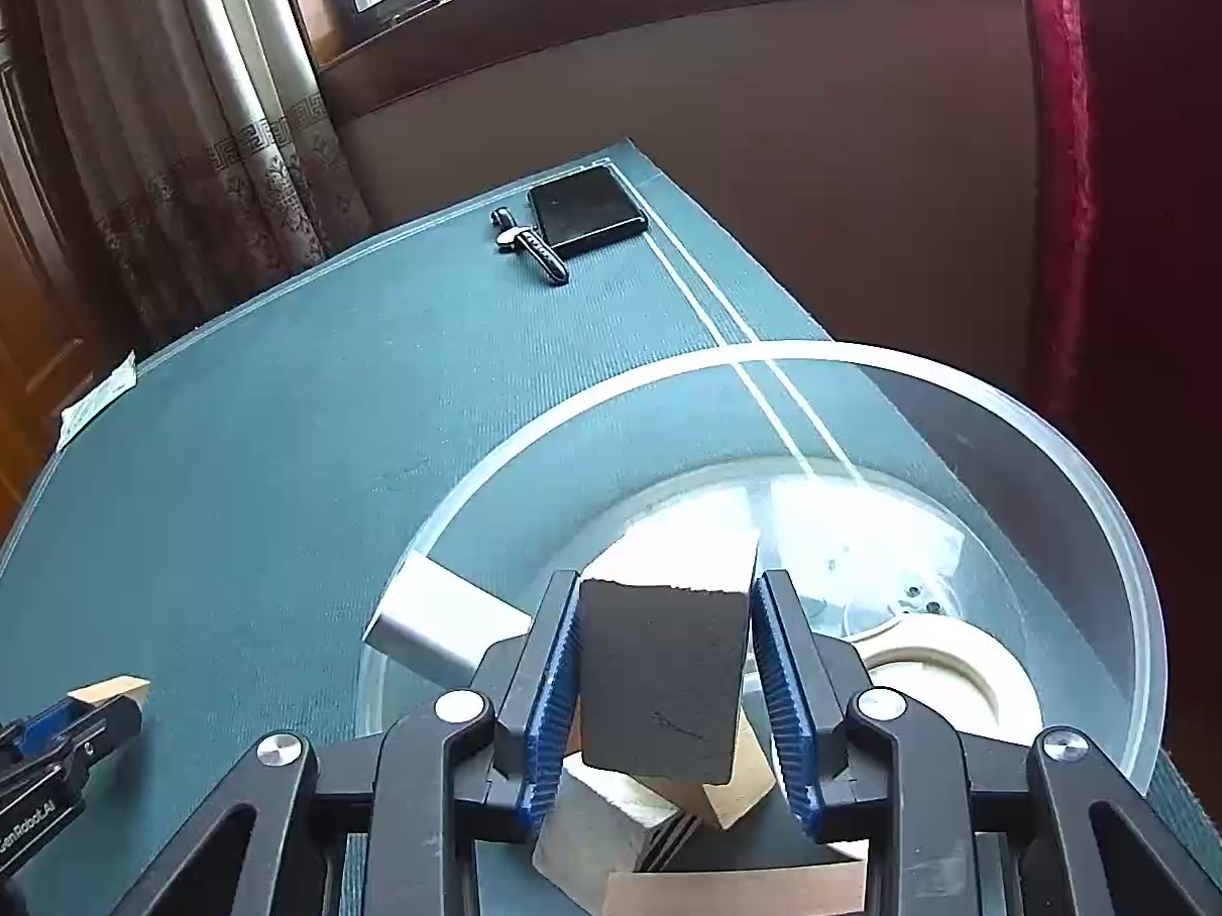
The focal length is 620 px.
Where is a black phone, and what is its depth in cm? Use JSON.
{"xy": [584, 210], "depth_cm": 45.3}
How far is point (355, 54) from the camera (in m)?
0.740
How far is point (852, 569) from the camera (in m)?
0.190
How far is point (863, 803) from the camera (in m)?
0.064
